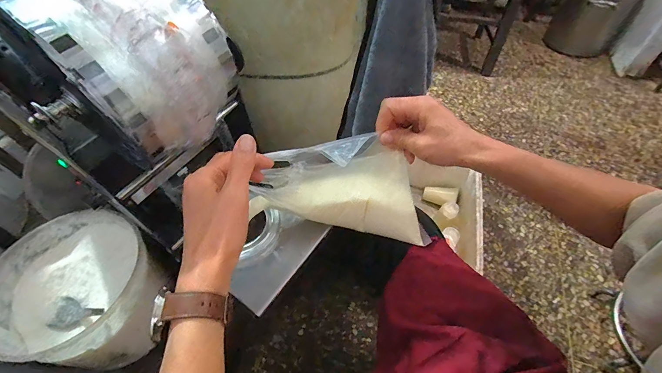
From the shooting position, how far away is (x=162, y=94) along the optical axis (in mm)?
278

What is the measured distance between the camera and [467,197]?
1.038 m

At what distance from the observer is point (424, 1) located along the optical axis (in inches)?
14.61

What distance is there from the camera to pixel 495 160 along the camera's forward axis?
0.380 metres

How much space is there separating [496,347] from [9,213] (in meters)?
0.919

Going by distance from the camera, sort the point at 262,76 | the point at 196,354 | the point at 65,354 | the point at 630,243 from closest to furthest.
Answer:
the point at 196,354 < the point at 630,243 < the point at 65,354 < the point at 262,76

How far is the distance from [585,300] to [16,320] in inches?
53.07

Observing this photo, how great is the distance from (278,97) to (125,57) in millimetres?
440

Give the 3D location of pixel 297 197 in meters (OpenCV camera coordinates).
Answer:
(-0.048, 0.015, 0.458)

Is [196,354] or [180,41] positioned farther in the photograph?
[180,41]

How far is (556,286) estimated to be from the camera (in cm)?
100.4

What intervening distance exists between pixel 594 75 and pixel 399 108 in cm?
192.2

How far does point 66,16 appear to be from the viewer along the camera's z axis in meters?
0.239

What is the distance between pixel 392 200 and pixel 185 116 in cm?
29.8

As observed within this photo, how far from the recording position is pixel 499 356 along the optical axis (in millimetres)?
466

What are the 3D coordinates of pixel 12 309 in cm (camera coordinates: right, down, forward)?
(-45.9, 17.7, 45.7)

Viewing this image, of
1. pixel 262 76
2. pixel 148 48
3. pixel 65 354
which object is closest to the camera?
pixel 148 48

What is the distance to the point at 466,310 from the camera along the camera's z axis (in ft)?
1.674

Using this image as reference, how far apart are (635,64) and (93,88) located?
250.4 cm

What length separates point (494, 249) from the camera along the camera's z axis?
42.61 inches

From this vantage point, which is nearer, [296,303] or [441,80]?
[296,303]

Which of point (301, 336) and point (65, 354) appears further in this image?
point (301, 336)

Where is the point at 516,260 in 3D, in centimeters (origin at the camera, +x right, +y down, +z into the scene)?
(61.9, 24.7, 105.5)
